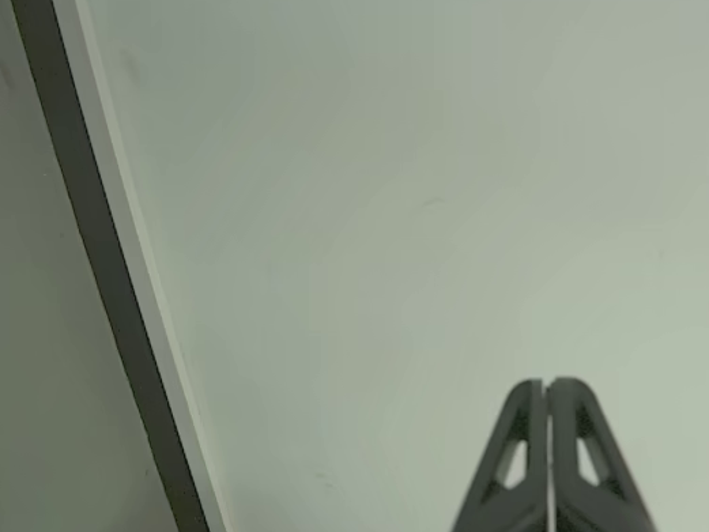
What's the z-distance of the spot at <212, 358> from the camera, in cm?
80.3 cm
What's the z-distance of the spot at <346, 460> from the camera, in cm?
82.2 cm
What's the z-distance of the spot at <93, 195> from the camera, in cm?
72.6 cm
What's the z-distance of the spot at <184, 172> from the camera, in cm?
70.1 cm
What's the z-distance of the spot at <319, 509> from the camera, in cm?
87.3 cm
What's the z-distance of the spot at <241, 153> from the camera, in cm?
67.2 cm
